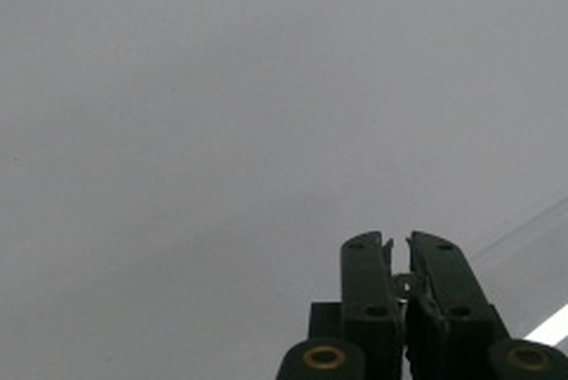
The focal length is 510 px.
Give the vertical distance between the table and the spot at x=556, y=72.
0.0 cm.
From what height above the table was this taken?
14.9 cm.
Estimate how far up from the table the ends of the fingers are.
4.2 cm.
